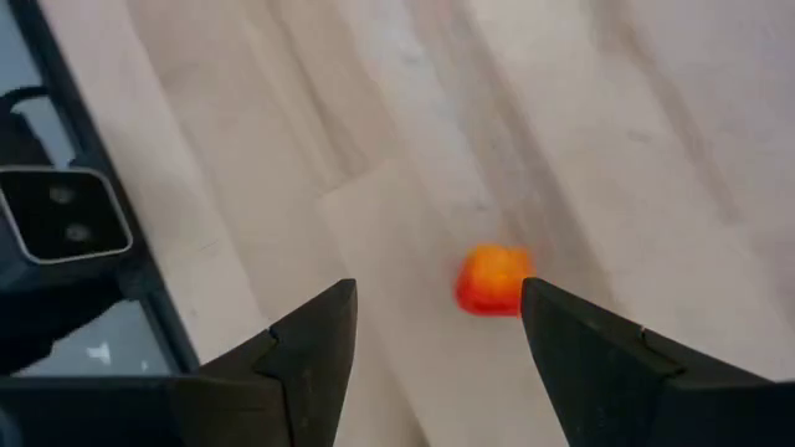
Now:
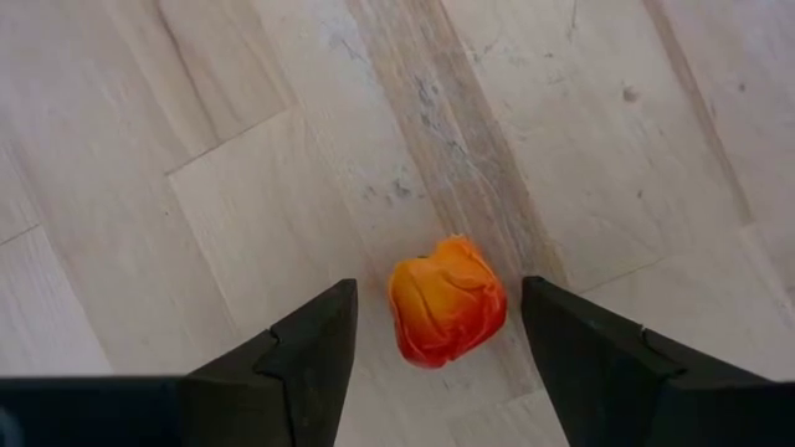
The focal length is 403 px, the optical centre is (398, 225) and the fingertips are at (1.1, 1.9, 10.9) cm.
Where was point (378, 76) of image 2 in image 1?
[462, 129]
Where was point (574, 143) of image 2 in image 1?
[600, 172]
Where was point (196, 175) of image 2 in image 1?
[335, 199]
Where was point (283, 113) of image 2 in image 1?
[397, 156]
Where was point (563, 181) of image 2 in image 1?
[594, 197]
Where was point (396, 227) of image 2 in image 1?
[475, 229]
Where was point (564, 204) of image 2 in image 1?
[595, 213]
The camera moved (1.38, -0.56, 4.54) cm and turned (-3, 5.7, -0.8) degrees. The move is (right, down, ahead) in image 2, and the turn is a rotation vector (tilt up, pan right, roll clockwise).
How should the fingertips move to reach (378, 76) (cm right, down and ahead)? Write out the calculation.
In image 1: (462, 129)
Lens distortion: small
Corrected for the turn = (462, 129) rotated by (3, -5.7, 0.8) degrees = (423, 108)
Parallax in x = 423 - 378 = 45 px
Pixels from centre = 423 - 398 = 25 px
Depth = (focal length * move right - pixels from centre * move ahead) / parallax = (403 * 1.38 - 25 * 4.54) / 45 = (556.14 - 113.5) / 45 = 442.64 / 45 = 9.8 cm
Right of the camera = (x - centre x) * depth / focal length = (378 - 398) * 9.8 / 403 = -0.5 cm
Down from the camera = (y - centre y) * depth / focal length = (76 - 225) * 9.8 / 403 = -3.6 cm
Offset = (right, down, depth) - fingertips = (-0.5, -3.6, 9.8) - (1.1, 1.9, 10.9) = (-1.6, -5.5, -1.1) cm
Between the fingers? no
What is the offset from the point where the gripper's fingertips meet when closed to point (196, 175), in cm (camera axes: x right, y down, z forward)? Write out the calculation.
In image 1: (335, 199)
Lens distortion: small
Corrected for the turn = (335, 199) rotated by (3, -5.7, 0.8) degrees = (293, 176)
Parallax in x = 293 - 196 = 97 px
Pixels from centre = 293 - 398 = -105 px
Depth = (focal length * move right - pixels from centre * move ahead) / parallax = (403 * 1.38 - (-105) * 4.54) / 97 = (556.14 - (-476.7)) / 97 = 1032.84 / 97 = 10.6 cm
Right of the camera = (x - centre x) * depth / focal length = (196 - 398) * 10.6 / 403 = -5.3 cm
Down from the camera = (y - centre y) * depth / focal length = (175 - 225) * 10.6 / 403 = -1.3 cm
Offset = (right, down, depth) - fingertips = (-5.3, -1.3, 10.6) - (1.1, 1.9, 10.9) = (-6.4, -3.2, -0.3) cm
Between the fingers? no
